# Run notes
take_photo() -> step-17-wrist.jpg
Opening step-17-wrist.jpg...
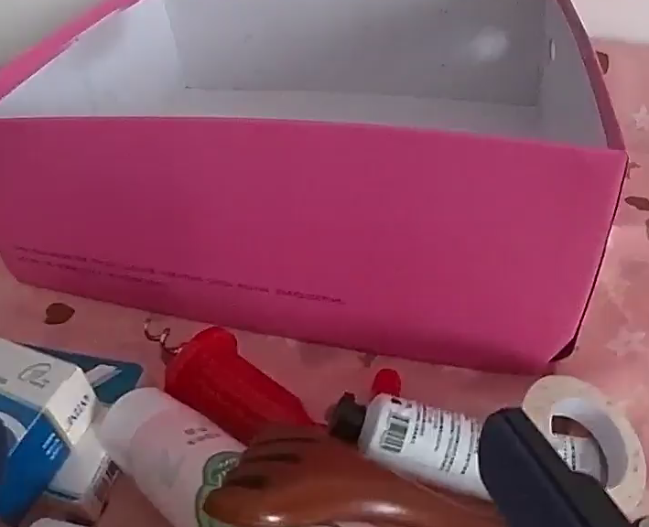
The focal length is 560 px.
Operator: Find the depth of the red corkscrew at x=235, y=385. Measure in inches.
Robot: 7.8 inches
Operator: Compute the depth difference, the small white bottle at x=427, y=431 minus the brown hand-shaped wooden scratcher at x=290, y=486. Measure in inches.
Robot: 1.6 inches
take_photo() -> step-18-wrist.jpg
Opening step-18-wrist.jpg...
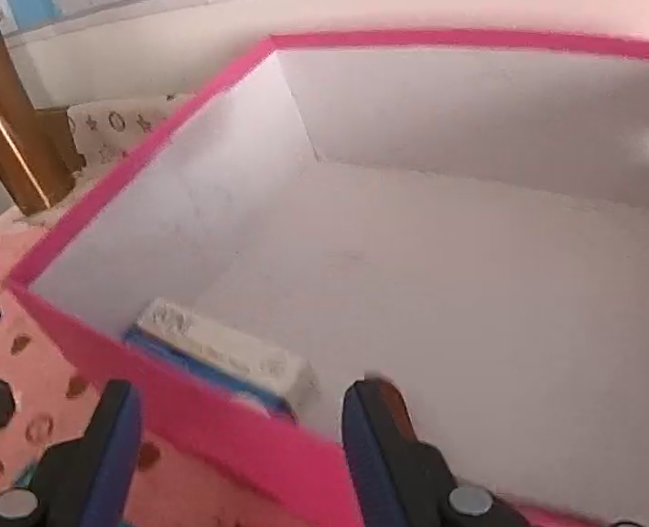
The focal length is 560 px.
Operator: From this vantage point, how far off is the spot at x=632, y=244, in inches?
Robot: 11.2 inches
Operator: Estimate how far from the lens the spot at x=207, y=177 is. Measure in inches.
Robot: 13.2 inches
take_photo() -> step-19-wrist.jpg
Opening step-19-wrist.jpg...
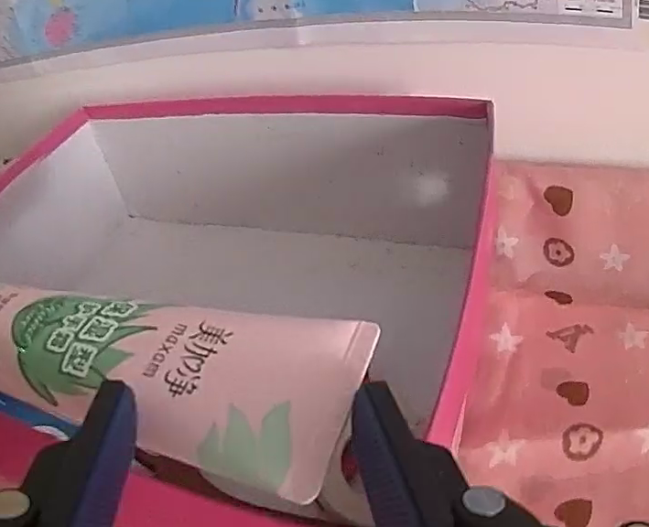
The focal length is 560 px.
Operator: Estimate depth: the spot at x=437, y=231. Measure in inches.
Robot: 14.1 inches
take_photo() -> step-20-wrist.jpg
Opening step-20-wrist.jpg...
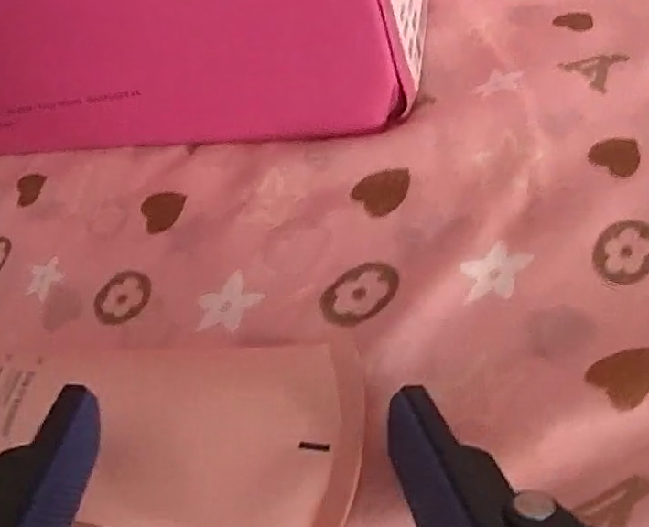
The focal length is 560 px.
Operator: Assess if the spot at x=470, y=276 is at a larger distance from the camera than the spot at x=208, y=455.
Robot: yes
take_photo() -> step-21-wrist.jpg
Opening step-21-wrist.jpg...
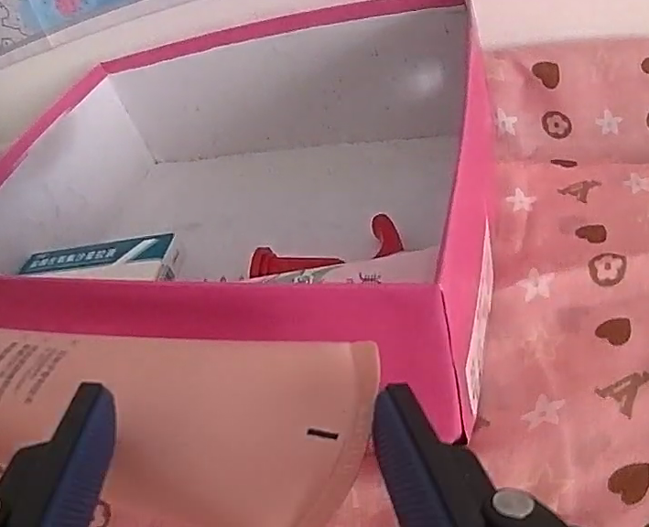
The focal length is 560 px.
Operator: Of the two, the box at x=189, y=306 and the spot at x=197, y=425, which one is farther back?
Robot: the box at x=189, y=306
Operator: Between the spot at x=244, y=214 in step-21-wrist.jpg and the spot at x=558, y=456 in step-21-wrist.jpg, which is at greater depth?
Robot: the spot at x=244, y=214 in step-21-wrist.jpg
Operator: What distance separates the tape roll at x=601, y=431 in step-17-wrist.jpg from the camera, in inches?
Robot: 7.3 inches
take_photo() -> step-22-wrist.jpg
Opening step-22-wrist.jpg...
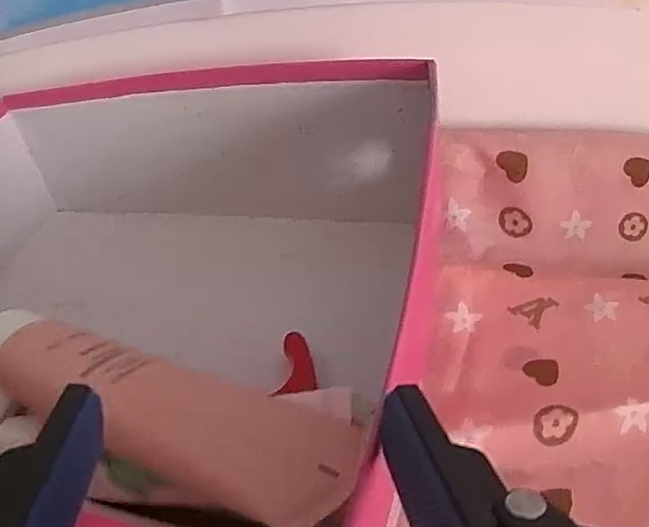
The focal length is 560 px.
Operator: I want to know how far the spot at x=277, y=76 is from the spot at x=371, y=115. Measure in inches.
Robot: 2.1 inches
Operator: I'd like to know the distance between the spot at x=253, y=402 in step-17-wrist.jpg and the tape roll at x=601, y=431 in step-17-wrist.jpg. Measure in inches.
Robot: 5.1 inches
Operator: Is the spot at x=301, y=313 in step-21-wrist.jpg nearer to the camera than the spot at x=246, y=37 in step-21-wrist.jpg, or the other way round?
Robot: the spot at x=301, y=313 in step-21-wrist.jpg
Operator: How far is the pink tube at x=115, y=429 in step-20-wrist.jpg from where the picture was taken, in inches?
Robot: 4.8 inches
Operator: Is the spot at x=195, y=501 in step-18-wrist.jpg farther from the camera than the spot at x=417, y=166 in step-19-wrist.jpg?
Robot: no
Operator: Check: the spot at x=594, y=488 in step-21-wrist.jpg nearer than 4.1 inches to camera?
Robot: no
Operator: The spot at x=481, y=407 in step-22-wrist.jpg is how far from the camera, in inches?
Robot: 9.6 inches
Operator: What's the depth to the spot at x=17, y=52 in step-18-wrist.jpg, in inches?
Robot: 22.9 inches
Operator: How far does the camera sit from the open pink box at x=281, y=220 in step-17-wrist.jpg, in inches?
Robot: 7.8 inches
